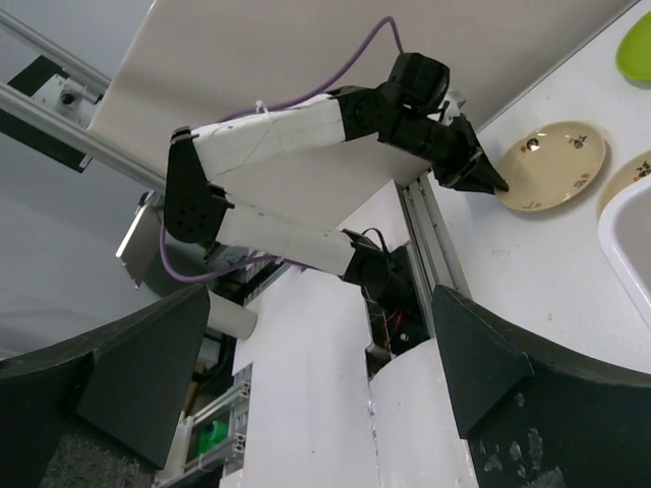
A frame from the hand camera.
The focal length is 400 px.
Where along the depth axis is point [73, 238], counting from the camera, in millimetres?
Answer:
1943 millimetres.
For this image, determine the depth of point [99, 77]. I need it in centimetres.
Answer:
91.9 centimetres.
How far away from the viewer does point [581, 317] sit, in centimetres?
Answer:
44.3 centimetres.
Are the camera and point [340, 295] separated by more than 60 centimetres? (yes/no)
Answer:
Yes.
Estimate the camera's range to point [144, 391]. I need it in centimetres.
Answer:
10.0 centimetres.
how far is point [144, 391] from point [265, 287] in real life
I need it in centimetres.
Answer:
103.6 centimetres.
